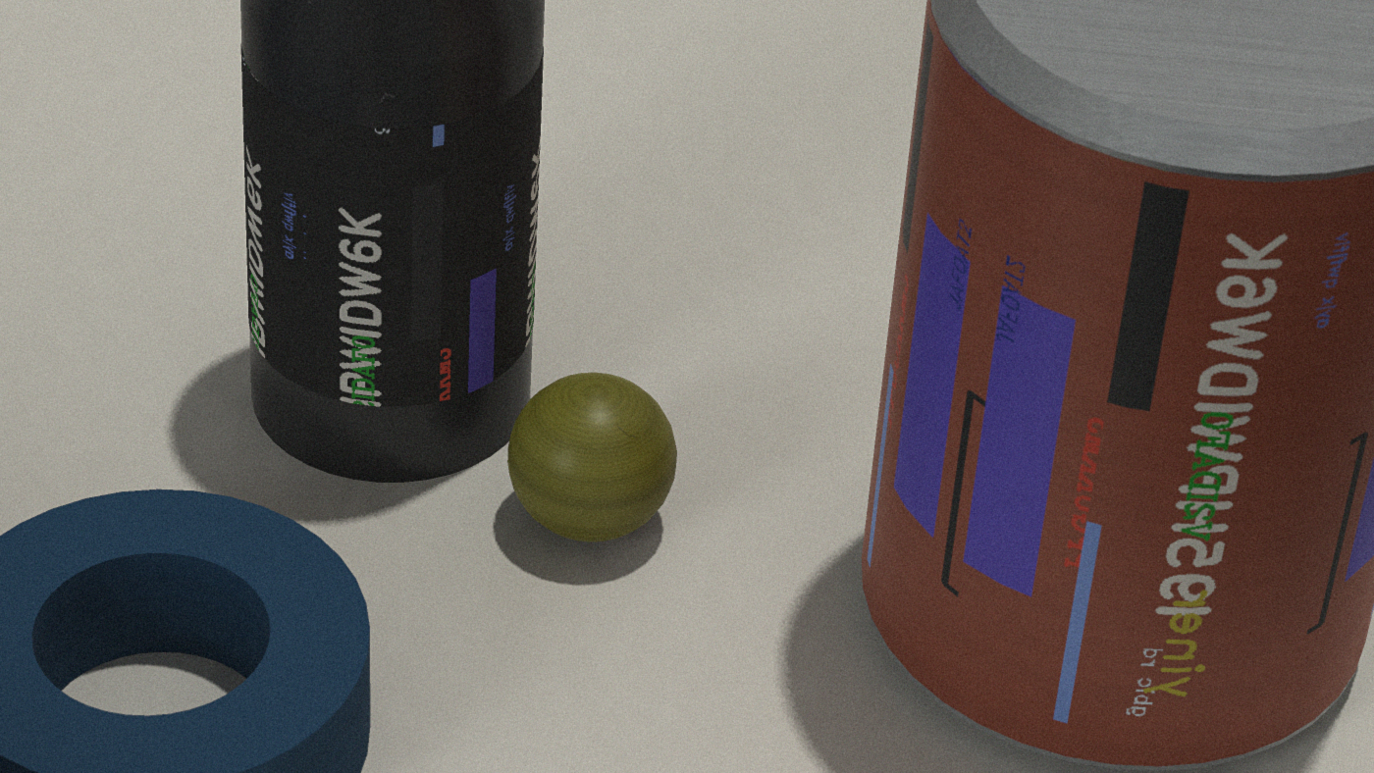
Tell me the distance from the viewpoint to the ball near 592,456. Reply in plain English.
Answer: The depth is 20.2 in.
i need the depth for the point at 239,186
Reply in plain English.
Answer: Roughly 23.4 in from the viewpoint.
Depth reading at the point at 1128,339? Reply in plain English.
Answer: 17.6 in from the camera.
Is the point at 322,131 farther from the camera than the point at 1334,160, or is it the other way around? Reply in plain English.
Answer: The point at 322,131 is the more distant one.
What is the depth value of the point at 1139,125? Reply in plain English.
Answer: Estimated at 17.0 in.
